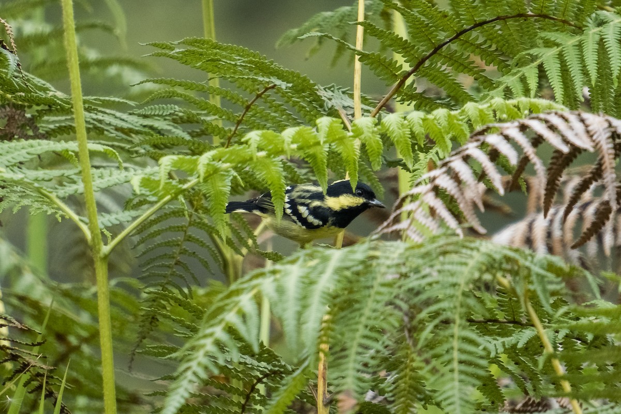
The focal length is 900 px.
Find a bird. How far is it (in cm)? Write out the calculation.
Location: (311, 209)
Endpoints: (227, 212), (381, 203)
Size in pixels = sqrt((381 - 227)**2 + (212 - 203)**2) = 154 px
True size ~ 10.3 cm
Depth = focal length * true size / size in pixels = 900 * 10.3 / 154 = 60.2 cm
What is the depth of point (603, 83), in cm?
40.4
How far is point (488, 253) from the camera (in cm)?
31.0
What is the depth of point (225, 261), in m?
0.486
